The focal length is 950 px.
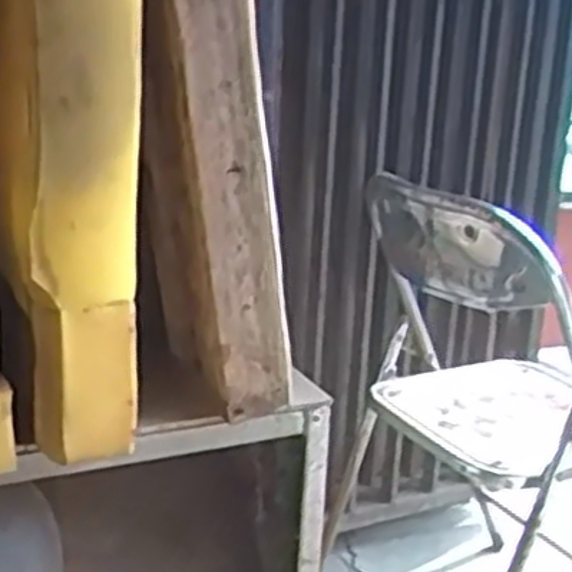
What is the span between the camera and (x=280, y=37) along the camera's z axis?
4.884 feet

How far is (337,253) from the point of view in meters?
1.779

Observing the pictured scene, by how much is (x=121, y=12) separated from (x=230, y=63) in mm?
173

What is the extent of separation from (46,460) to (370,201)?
0.805m

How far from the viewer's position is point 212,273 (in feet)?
3.615

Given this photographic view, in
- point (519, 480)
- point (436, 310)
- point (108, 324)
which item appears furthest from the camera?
point (436, 310)

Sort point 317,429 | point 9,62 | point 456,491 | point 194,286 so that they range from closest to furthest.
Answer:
point 9,62 < point 194,286 < point 317,429 < point 456,491

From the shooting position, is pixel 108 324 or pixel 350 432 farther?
pixel 350 432

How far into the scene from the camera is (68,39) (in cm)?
90.1

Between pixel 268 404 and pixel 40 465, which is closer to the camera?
pixel 40 465

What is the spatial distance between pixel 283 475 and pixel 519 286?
0.436 meters

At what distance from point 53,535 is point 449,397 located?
815 millimetres

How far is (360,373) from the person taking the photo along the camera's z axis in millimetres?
1824

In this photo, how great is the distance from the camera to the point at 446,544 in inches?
80.26

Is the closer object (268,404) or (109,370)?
(109,370)

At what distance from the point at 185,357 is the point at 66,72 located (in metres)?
0.441

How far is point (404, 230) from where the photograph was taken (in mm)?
1515

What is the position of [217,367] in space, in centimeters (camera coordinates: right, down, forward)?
(-8.4, 10.0, 114.9)

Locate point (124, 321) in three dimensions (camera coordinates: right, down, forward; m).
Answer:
(-0.173, 0.038, 1.002)

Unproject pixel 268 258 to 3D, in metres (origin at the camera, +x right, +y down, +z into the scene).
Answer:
(-0.020, -0.032, 1.107)

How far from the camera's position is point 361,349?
184.1 centimetres

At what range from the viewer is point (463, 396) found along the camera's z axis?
68.95 inches

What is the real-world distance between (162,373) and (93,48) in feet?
1.672
